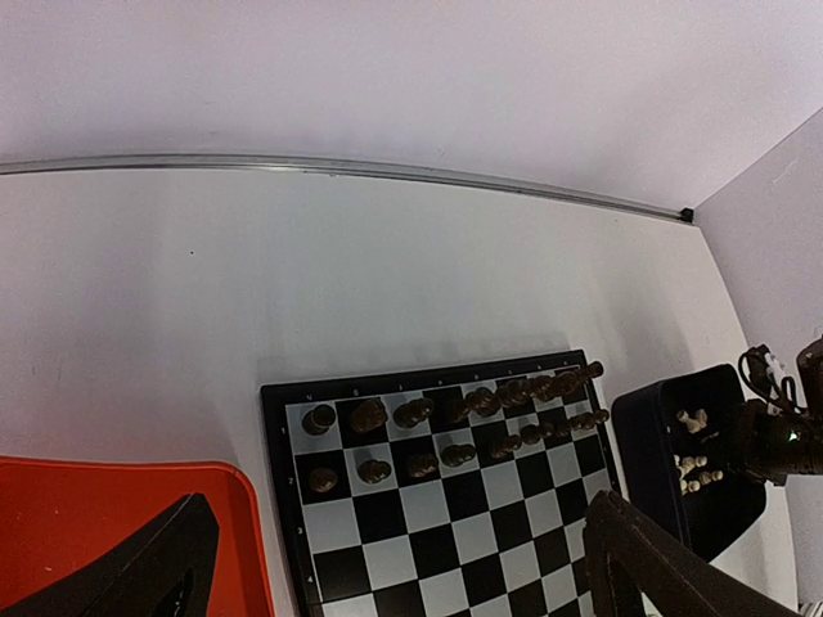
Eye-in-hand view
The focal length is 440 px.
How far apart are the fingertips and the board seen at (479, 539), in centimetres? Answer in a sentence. The gap is 21.6cm.
